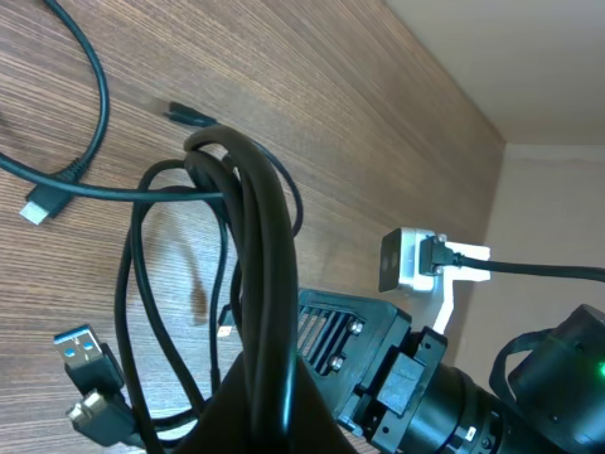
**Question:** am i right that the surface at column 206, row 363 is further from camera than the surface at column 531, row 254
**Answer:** no

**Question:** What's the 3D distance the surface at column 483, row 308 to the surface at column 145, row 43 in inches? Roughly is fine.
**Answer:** 29

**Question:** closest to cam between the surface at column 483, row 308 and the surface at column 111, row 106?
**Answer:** surface at column 111, row 106

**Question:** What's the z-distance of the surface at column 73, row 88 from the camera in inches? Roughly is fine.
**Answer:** 10

